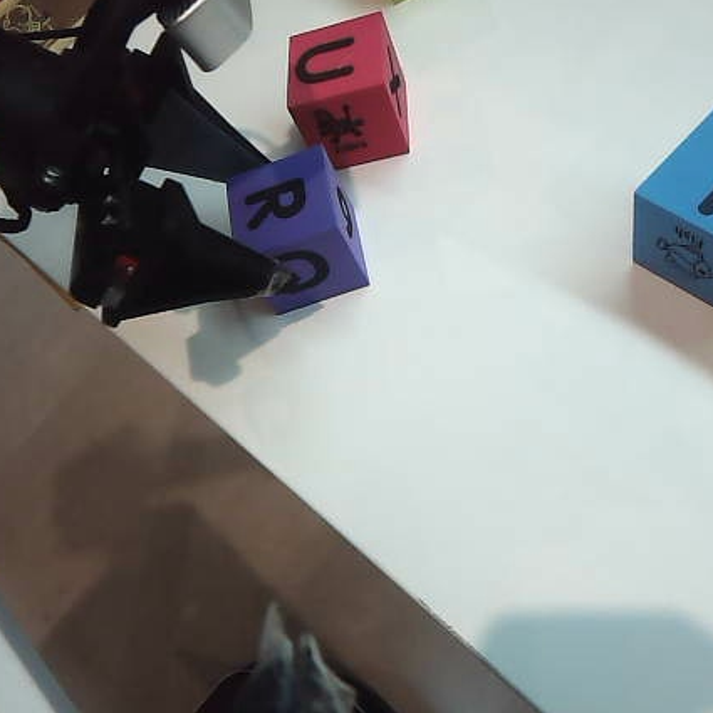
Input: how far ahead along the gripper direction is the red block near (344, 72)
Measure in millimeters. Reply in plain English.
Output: The gripper's remaining advance to be level with the red block near (344, 72) is 332 millimeters.
